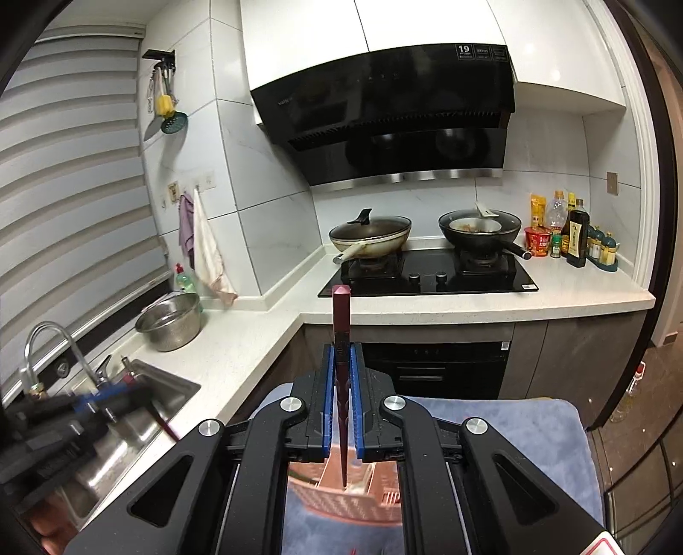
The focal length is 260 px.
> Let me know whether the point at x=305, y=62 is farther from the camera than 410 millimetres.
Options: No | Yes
Yes
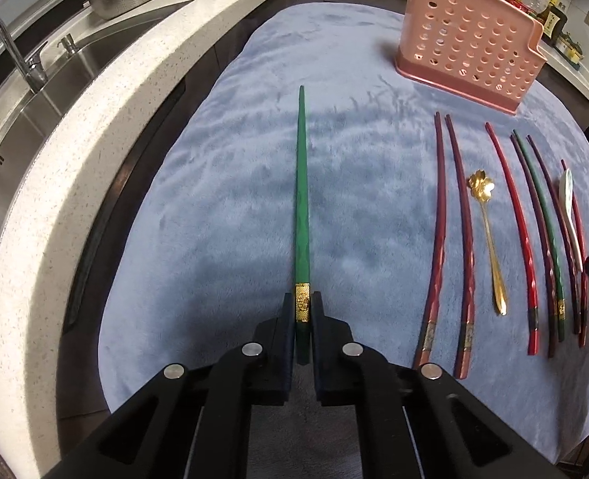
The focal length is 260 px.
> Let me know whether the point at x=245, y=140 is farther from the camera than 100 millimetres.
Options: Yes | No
Yes
